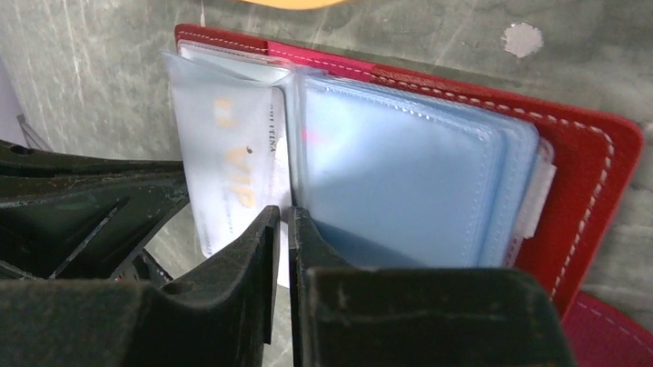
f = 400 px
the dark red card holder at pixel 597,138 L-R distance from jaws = 6 centimeters to the right
